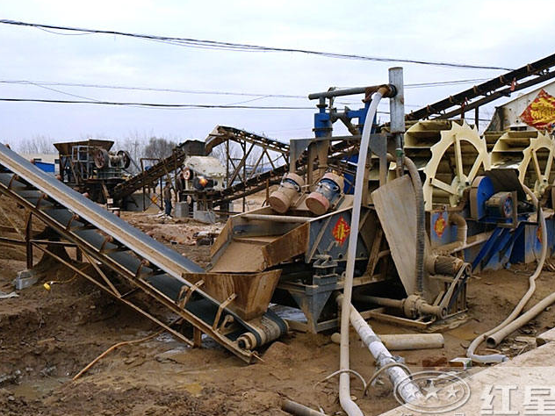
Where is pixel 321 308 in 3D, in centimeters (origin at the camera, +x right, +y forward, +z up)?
(44, 595, -100)

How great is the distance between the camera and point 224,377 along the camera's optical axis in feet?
16.8

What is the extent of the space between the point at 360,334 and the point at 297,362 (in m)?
0.72

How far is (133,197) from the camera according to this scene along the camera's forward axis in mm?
27168

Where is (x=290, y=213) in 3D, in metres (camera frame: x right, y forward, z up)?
(0.14, 6.64, -0.06)

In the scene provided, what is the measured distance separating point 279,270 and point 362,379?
163 cm

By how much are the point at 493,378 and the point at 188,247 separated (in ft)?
33.1

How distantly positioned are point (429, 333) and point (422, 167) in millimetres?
2701

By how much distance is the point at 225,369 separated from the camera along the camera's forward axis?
210 inches

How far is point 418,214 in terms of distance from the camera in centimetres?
636

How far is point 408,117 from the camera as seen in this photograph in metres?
16.8

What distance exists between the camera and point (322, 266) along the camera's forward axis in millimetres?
5865

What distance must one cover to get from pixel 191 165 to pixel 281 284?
16.7 m

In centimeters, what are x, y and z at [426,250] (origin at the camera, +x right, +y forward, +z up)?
(169, 677, -48)

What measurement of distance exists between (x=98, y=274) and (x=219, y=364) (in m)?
2.25

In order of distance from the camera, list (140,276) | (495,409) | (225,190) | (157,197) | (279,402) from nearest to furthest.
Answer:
(495,409), (279,402), (140,276), (225,190), (157,197)

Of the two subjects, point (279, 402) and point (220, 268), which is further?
point (220, 268)

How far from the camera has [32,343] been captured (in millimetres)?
6193

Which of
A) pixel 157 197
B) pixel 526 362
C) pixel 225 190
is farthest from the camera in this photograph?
pixel 157 197

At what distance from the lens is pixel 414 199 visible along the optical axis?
6.55m

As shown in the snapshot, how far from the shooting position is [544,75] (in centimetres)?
1412

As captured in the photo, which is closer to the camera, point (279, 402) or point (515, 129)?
point (279, 402)

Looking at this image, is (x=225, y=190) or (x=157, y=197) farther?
(x=157, y=197)
